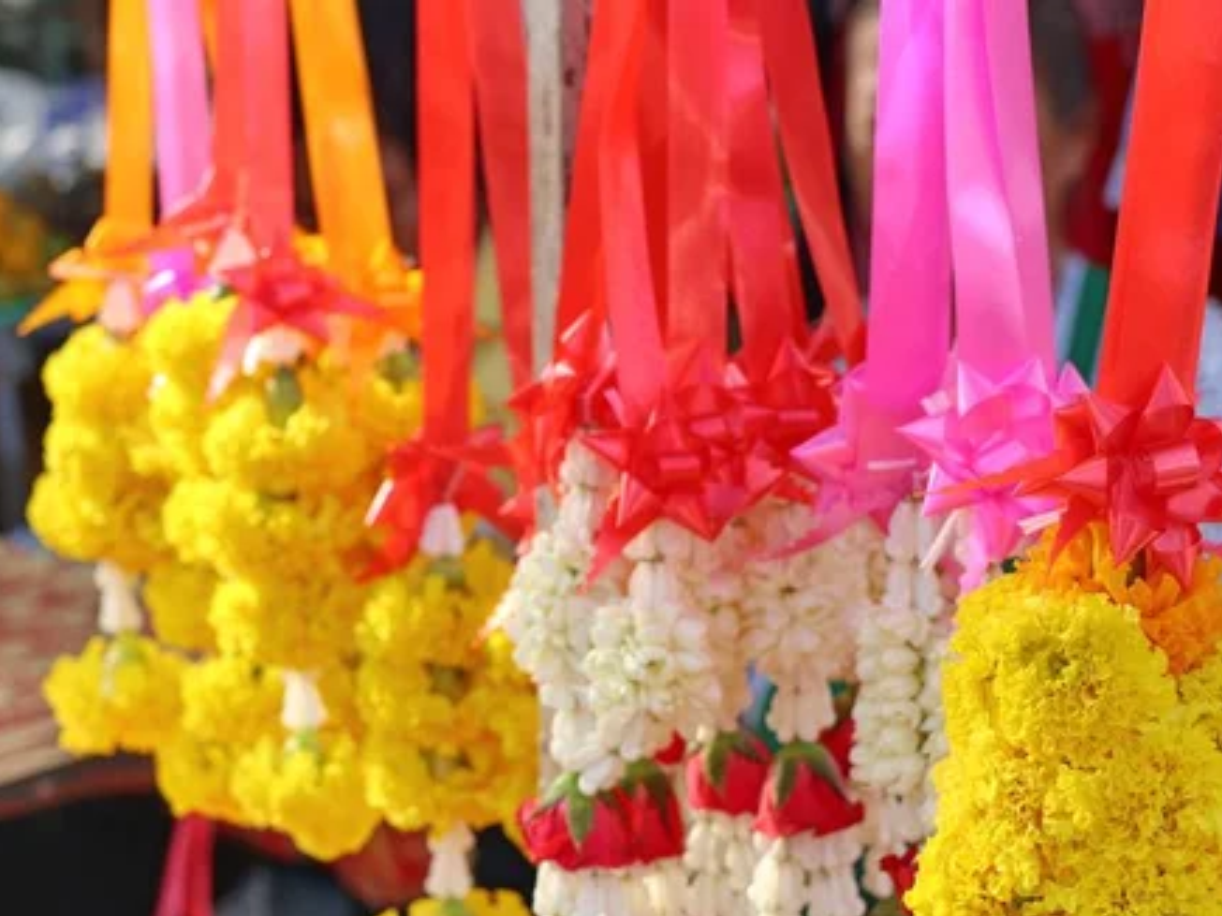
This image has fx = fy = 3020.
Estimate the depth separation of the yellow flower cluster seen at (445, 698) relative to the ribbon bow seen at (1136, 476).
28.2cm
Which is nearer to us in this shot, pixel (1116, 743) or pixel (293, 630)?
pixel (1116, 743)
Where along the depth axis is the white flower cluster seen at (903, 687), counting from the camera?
111.6cm
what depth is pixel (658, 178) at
122.0cm
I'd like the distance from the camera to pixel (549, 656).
117.6cm
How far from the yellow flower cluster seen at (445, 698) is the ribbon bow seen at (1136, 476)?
39.3cm
